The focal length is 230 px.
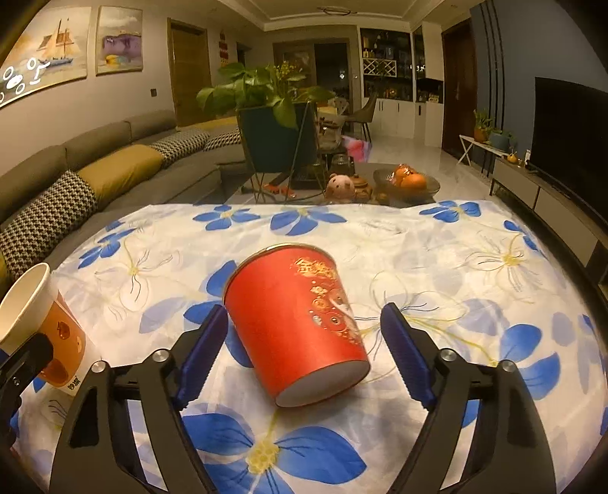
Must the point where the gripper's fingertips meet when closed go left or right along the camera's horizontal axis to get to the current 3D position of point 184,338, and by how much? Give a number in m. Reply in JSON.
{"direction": "left", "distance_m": 0.049}

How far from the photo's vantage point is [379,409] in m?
0.102

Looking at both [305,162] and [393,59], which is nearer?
[305,162]

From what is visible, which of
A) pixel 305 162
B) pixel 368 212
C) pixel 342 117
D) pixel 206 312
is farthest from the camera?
pixel 342 117

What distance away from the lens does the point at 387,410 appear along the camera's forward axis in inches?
3.95

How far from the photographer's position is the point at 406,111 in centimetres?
364.6

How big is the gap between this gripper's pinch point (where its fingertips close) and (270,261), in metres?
0.036

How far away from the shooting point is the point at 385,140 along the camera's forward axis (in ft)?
11.727

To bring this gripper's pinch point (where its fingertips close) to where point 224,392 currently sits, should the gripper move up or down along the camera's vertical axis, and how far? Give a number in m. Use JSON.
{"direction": "down", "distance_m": 0.045}

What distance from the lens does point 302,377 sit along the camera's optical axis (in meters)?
0.089

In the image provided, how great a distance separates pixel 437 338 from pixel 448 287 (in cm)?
5.5

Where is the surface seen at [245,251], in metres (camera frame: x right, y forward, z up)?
(-0.057, 0.225, -0.002)

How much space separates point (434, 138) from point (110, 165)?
14.639 ft

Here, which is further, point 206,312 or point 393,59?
point 393,59

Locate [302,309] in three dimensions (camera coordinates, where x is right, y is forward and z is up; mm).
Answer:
(-1, 109, -28)

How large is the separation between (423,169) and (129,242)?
105.63 inches

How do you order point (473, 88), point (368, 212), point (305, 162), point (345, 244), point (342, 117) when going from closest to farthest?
point (345, 244) < point (368, 212) < point (305, 162) < point (342, 117) < point (473, 88)

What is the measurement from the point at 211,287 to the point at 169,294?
0.123ft

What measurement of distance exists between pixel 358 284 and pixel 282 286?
8.8 cm

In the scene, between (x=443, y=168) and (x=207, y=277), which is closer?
(x=207, y=277)

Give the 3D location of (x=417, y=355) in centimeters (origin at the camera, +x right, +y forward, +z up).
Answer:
(4.2, 7.4, -3.9)

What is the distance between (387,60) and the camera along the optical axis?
3194mm

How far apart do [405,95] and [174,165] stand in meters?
4.265

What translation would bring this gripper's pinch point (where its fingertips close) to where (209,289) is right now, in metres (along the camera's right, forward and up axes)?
(-0.078, 0.051, 0.004)

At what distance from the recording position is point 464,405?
0.046m

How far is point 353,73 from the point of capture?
11.599ft

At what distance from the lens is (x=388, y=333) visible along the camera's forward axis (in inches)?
3.96
